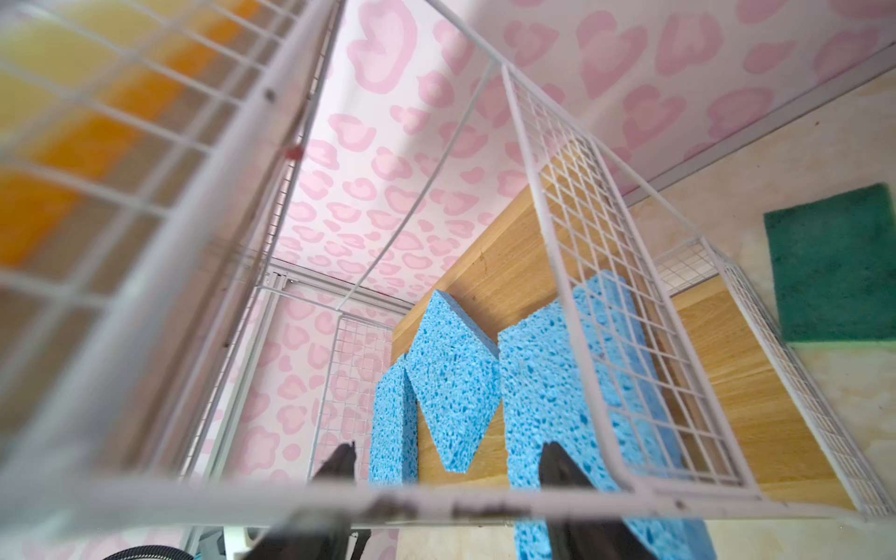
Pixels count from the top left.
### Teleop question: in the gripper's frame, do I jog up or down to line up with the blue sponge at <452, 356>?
down

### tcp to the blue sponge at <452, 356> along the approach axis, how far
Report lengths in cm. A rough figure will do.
12

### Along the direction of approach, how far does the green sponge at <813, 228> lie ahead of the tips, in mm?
200

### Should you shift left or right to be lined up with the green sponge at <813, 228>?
right

